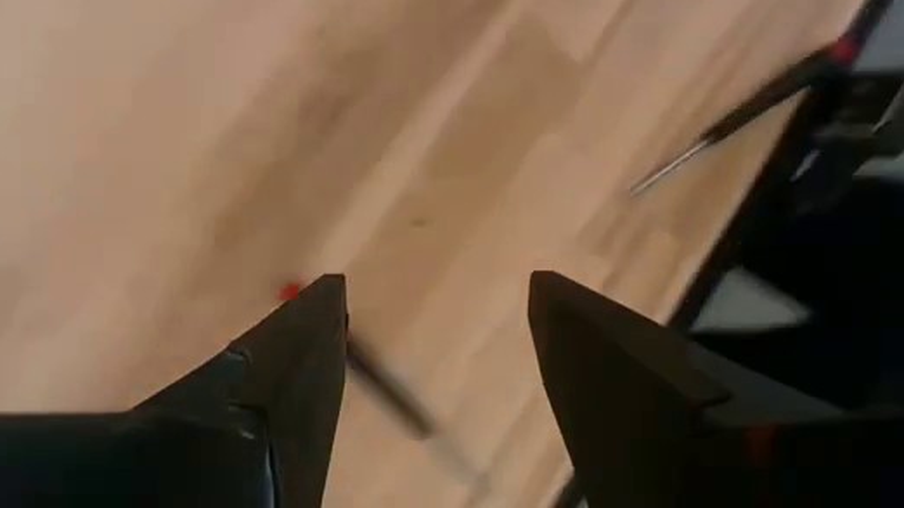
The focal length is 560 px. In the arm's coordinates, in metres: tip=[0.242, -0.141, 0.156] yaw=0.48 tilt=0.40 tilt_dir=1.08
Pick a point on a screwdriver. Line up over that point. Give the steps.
Screwdriver: at (825, 65)
Going straight down, the gripper lands at: (295, 201)
Offset right in the image ≈ 0.320 m
Offset up in the image ≈ 0.071 m
Image right, in the arm's axes = (cos(yaw), sin(yaw)) = (cos(0.48), sin(0.48)) = (0.887, 0.462)
Image up, in the arm's axes = (-sin(yaw), cos(yaw)) = (-0.462, 0.887)
Move = offset right × image right + offset up × image up = 0.320 × (0.887, 0.462) + 0.071 × (-0.462, 0.887) = (0.251, 0.211) m
New position = tip + move = (0.242, -0.141) + (0.251, 0.211) = (0.493, 0.070) m
Length of the move = √(0.251² + 0.211²) = 0.328 m
Lined up before the move (within 0.02 m)? 0.328 ≥ 0.02, so no
